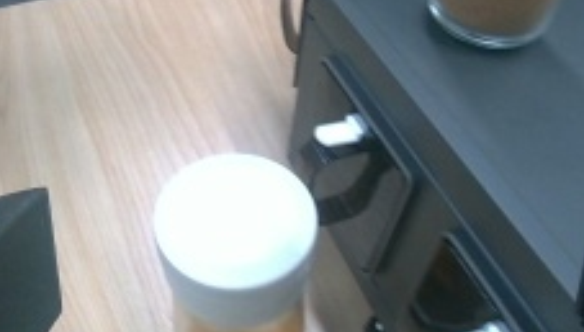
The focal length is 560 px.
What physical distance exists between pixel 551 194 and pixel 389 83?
8.8 centimetres

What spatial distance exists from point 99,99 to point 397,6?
268 mm

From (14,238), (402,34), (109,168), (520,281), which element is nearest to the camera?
(14,238)

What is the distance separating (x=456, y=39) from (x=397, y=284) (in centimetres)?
14.3

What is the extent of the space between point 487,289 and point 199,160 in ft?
0.870

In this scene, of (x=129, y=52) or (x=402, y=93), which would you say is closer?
(x=402, y=93)

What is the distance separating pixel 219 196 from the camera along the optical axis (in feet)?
0.865

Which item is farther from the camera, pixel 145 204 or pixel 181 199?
pixel 145 204

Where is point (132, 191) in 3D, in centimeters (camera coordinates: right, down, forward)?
(-11.8, 1.9, 40.8)

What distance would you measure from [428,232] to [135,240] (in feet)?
0.689

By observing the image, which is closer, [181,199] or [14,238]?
[14,238]

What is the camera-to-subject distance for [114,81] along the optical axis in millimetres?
491

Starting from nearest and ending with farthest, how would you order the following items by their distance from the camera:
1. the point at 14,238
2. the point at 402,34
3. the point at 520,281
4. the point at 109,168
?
the point at 14,238 → the point at 520,281 → the point at 402,34 → the point at 109,168

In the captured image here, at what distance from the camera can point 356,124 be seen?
0.270 m

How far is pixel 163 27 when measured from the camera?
0.550 m

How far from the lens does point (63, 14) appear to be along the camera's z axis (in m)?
0.558

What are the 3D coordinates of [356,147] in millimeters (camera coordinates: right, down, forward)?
(30, -8, 269)

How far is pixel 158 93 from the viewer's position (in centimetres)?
48.3

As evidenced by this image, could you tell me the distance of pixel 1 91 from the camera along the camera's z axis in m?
0.478

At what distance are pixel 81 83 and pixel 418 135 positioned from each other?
0.345 m

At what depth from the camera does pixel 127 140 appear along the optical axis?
443 millimetres

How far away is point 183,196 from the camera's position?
0.262 m

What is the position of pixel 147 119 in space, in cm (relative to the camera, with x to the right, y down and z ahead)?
(-12.0, -3.8, 46.1)
